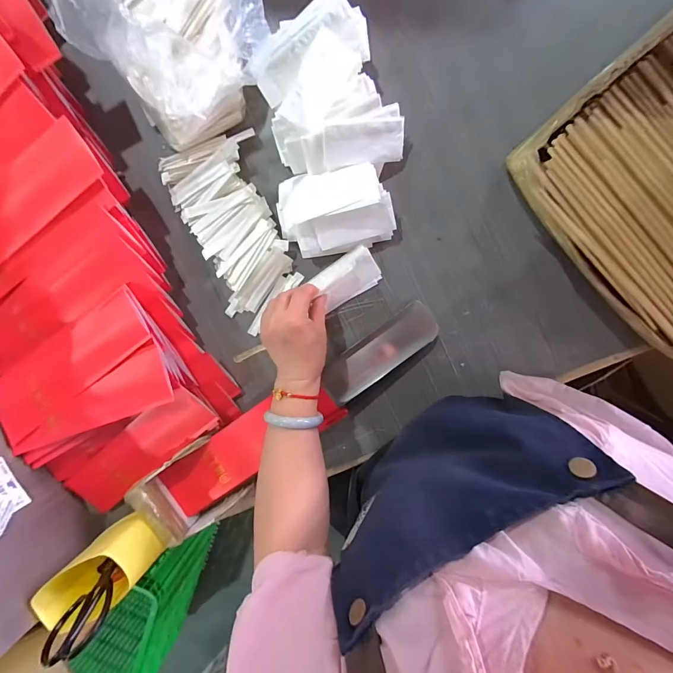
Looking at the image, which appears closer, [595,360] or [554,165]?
[554,165]

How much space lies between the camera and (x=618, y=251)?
36.8cm

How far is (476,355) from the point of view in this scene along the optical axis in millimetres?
454

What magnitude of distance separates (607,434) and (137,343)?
490mm

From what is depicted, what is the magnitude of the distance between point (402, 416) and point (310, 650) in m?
0.27

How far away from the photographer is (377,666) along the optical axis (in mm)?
205

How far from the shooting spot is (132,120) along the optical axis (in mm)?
470

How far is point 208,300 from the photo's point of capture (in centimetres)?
48.9

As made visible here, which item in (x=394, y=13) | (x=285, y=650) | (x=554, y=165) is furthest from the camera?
(x=394, y=13)

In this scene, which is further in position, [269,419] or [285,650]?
[269,419]

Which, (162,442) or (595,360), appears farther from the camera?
(162,442)

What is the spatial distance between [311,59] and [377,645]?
518mm

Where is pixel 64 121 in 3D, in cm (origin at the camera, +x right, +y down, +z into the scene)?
(-30.5, -24.1, 39.2)

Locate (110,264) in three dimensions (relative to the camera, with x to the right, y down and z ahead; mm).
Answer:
(-283, -89, 437)

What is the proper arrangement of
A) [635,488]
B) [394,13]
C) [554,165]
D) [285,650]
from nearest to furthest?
[635,488]
[285,650]
[554,165]
[394,13]

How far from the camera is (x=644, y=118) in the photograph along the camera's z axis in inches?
13.34

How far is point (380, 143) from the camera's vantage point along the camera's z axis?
41.0 centimetres

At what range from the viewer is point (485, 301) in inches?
17.52

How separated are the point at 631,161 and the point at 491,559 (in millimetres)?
391

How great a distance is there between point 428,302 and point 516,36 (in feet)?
1.03

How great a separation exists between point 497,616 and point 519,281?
0.35m

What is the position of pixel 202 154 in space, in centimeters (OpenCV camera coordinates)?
(-16.7, -22.8, 43.7)

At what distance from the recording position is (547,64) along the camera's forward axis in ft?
1.28
